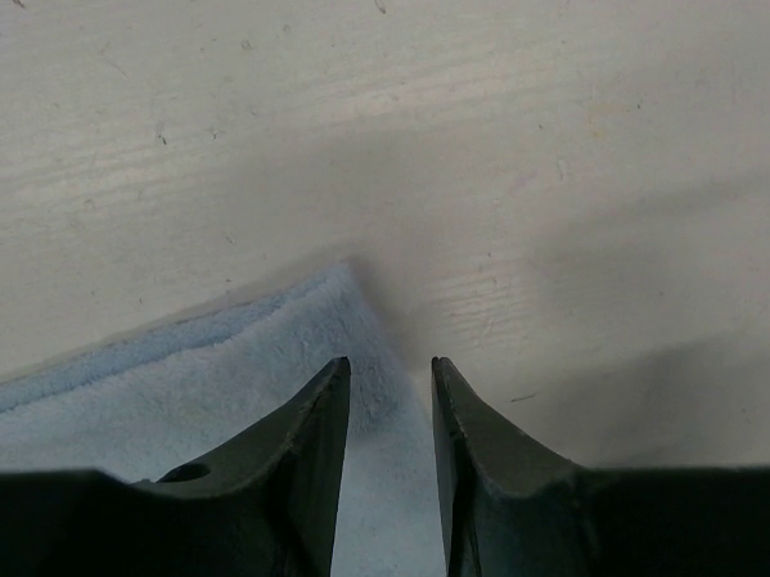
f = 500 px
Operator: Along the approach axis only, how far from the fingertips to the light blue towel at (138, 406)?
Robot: 0.7 cm
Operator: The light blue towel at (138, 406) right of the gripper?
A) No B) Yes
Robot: A) No
